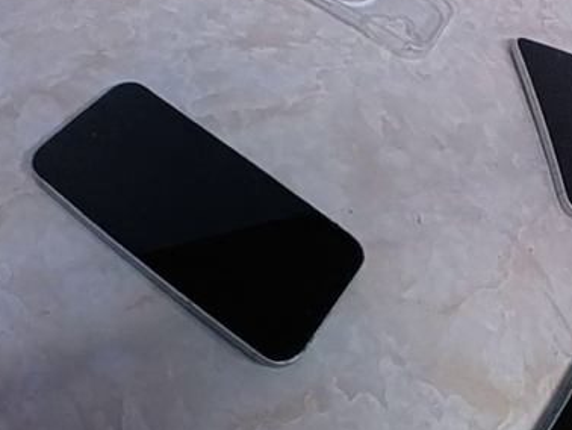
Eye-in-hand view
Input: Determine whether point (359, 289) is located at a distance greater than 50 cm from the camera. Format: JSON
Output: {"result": false}
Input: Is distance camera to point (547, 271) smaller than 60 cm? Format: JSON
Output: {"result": true}
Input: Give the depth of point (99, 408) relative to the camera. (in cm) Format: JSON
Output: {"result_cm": 18.5}
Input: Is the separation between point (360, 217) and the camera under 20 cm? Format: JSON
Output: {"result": false}
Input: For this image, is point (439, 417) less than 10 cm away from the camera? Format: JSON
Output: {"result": false}
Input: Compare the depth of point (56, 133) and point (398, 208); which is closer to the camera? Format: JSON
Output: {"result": "point (56, 133)"}
